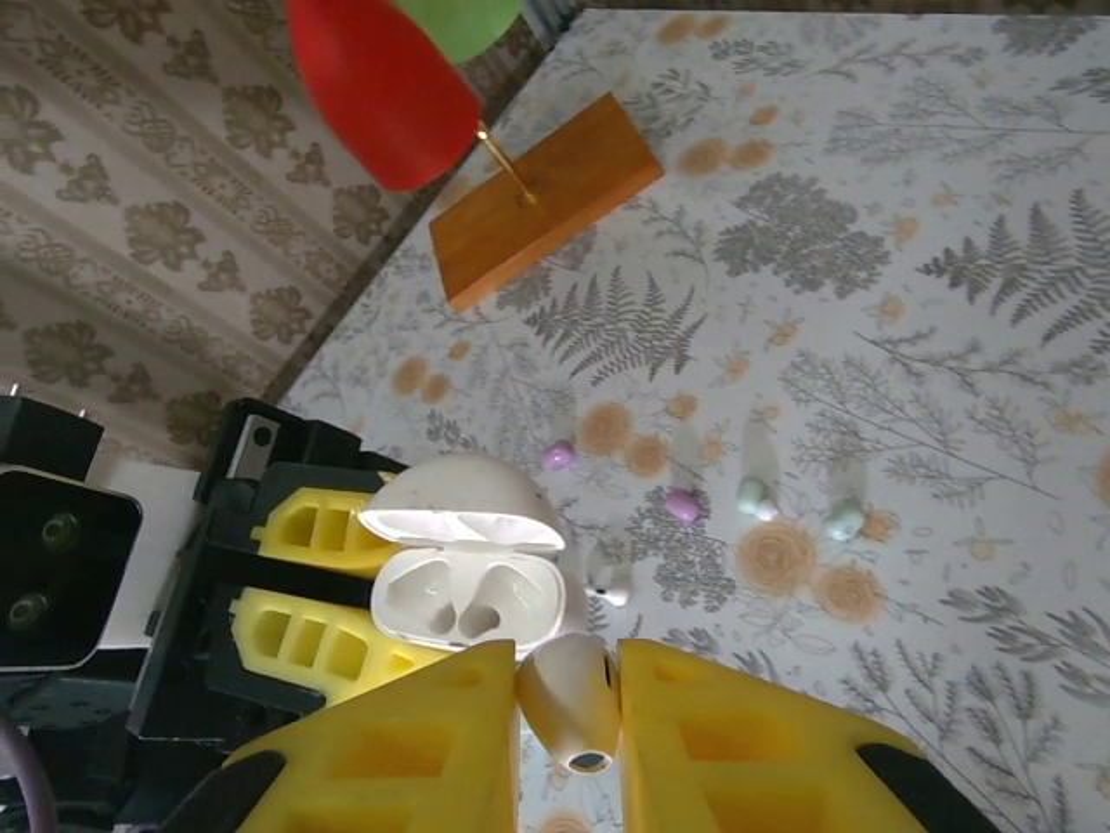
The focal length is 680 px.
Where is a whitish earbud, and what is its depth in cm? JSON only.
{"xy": [574, 698], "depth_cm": 8.3}
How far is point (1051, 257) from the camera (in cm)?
36.5
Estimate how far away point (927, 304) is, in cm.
39.0
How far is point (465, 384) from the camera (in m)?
0.560
